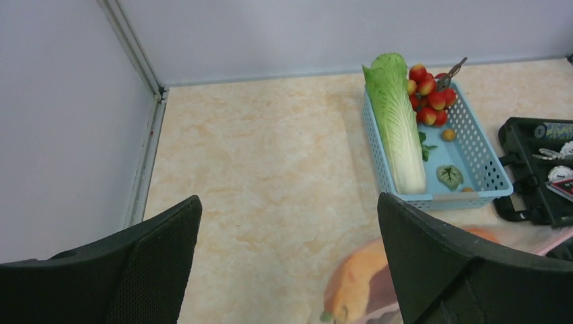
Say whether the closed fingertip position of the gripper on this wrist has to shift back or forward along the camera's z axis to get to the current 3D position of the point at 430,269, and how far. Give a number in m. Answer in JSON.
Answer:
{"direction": "back", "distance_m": 0.059}

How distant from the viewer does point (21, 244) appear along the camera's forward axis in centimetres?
37.8

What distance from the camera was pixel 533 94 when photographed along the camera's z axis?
0.737m

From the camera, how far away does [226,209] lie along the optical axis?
575 mm

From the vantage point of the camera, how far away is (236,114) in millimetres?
718

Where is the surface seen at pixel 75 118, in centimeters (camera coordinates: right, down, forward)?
(-37.0, -7.5, 49.4)

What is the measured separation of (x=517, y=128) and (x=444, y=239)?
0.681 m

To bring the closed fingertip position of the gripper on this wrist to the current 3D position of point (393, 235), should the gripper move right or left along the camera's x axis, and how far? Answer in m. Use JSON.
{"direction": "right", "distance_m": 0.044}

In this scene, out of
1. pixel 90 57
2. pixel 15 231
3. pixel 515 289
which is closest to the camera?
pixel 515 289

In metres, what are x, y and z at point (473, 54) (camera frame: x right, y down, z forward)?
(0.515, -0.305, 0.818)

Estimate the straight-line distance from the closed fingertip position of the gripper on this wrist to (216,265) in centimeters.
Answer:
42.2

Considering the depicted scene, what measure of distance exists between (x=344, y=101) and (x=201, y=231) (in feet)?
1.495

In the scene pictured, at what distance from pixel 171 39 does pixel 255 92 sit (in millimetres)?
235

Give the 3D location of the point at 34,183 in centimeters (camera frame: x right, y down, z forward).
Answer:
(-36.0, 3.0, 40.4)

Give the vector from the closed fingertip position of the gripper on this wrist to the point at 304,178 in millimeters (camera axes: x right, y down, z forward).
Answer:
(27, 15, 463)

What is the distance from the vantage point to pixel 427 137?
0.658m

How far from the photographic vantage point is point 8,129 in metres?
0.371

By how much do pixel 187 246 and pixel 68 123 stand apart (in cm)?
49.1

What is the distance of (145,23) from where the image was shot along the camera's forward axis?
662 millimetres

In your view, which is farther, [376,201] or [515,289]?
[376,201]

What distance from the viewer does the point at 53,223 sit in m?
0.430

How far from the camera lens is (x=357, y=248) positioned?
20.75 inches

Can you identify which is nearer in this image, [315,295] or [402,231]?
[402,231]

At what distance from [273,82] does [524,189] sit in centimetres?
60.5

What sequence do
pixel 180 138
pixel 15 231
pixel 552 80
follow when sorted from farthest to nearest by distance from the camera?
pixel 552 80 → pixel 180 138 → pixel 15 231

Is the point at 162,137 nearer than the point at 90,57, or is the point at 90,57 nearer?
the point at 90,57

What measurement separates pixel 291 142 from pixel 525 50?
0.737 meters
